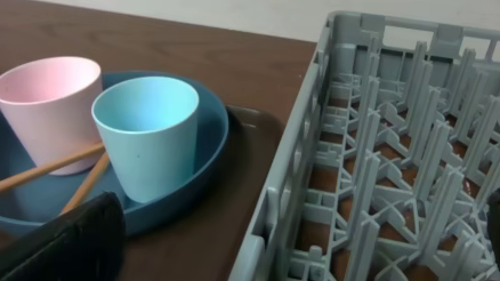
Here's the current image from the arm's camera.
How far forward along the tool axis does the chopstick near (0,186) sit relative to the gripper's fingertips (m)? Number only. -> 0.123
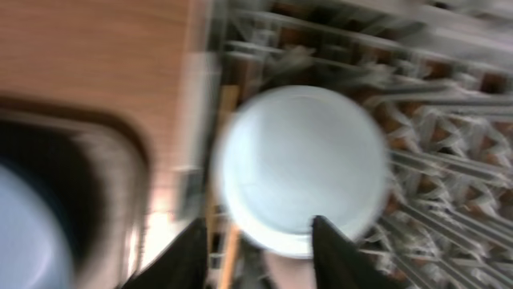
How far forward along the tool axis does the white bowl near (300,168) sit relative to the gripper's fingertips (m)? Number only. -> 0.056
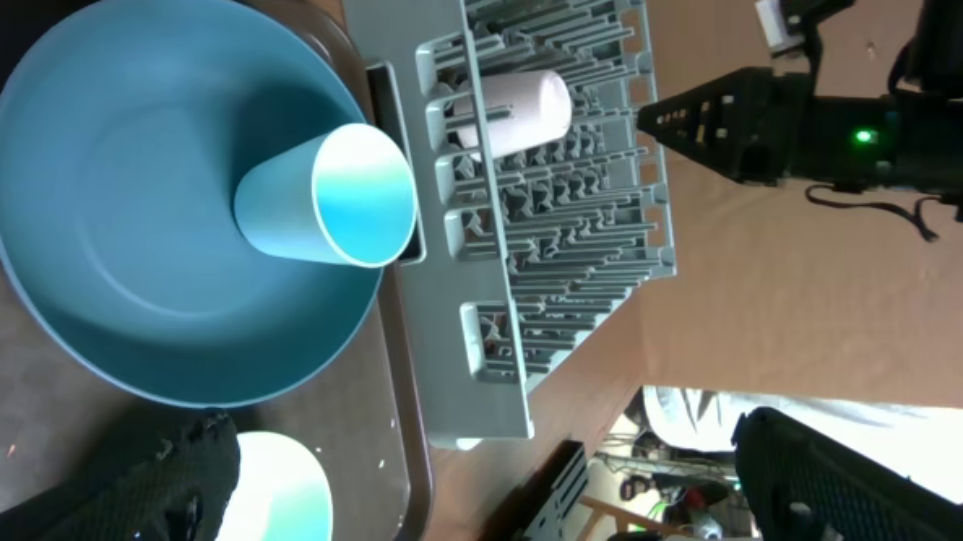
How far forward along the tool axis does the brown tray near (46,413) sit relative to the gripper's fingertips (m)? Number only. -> 0.103
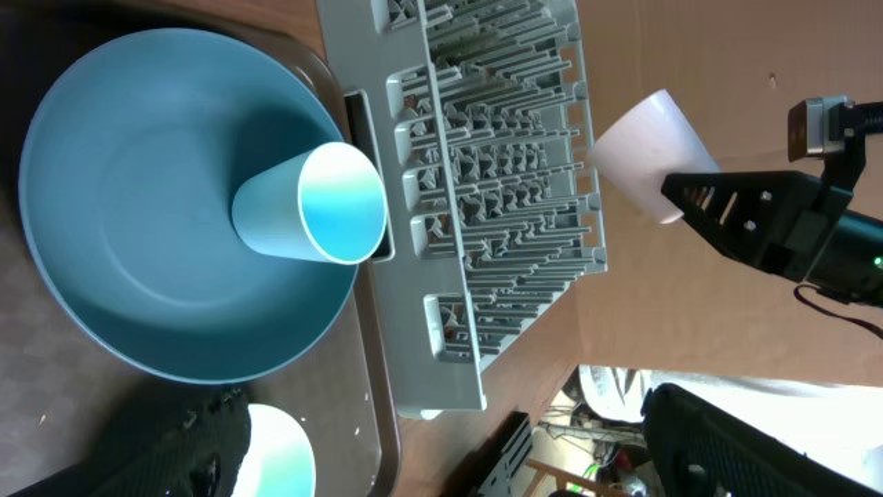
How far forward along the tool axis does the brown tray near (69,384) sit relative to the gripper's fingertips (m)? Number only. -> 0.104
